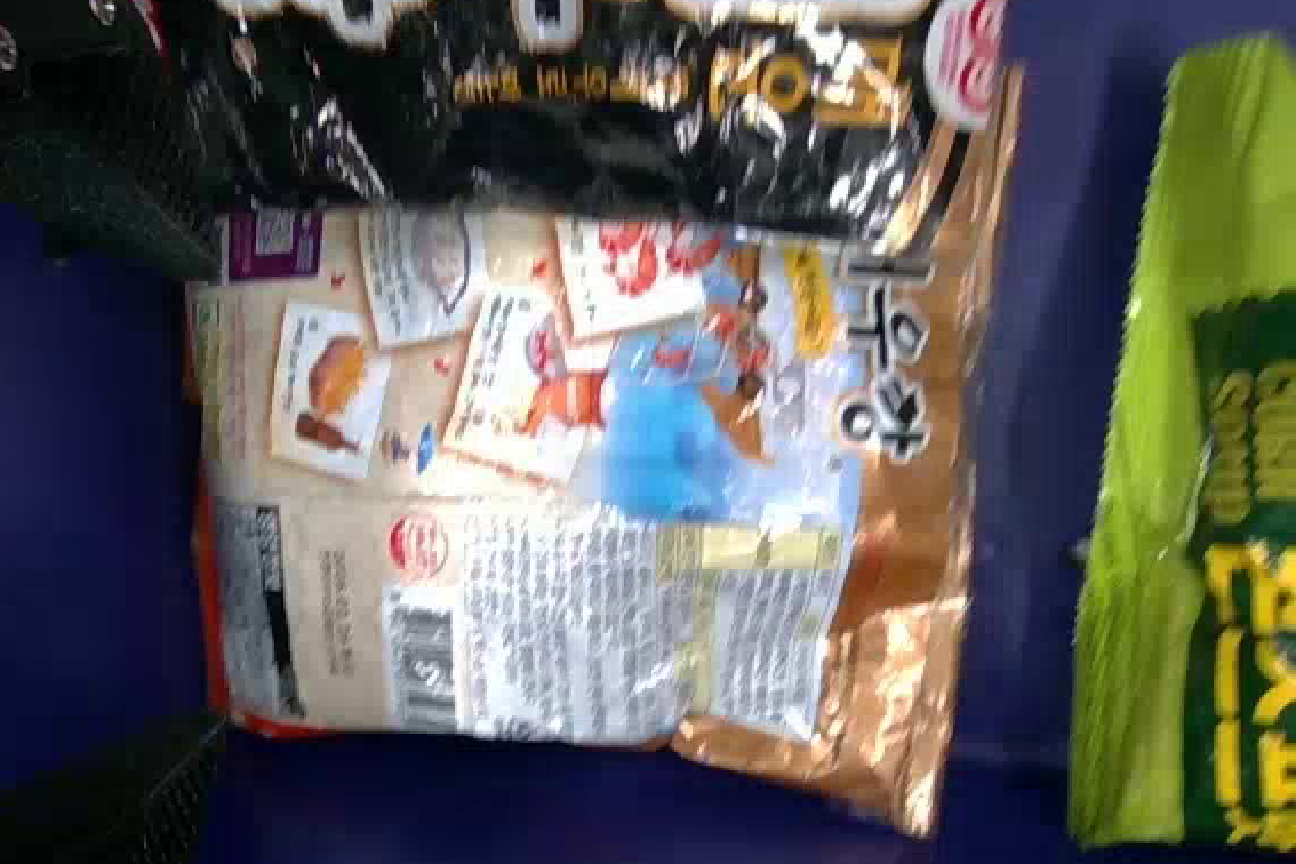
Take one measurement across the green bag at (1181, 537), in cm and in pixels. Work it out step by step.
True span ≈ 15.8 cm
Edges: (1181, 56), (1181, 842)
Span in pixels = 842 - 56 = 786 px
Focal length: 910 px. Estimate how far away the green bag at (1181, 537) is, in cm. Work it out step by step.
Distance from the camera = focal length × true span / span in pixels = 910 × 15.8 / 786 = 18.3 cm
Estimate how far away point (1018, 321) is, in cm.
21.3
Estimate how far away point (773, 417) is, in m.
0.195
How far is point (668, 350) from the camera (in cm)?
19.8
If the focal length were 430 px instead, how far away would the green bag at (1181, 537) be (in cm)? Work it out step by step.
Distance from the camera = focal length × true span / span in pixels = 430 × 15.8 / 786 = 8.6 cm
